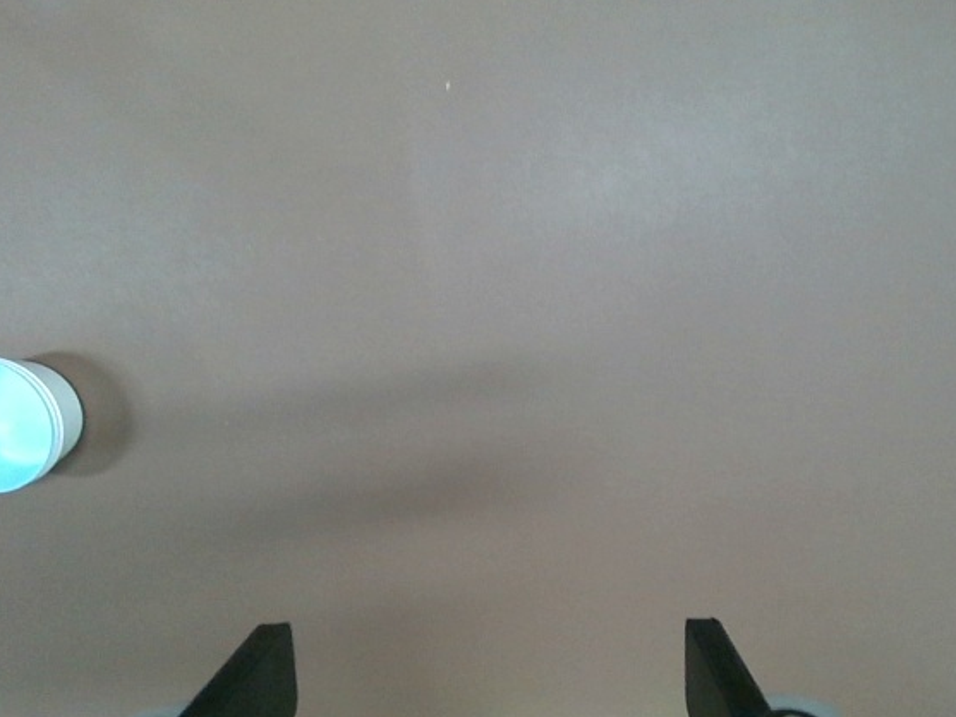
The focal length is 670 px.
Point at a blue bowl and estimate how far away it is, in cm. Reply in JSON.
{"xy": [12, 426], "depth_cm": 60.3}
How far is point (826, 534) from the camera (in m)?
0.635
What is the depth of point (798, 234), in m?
0.580
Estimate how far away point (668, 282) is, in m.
0.590
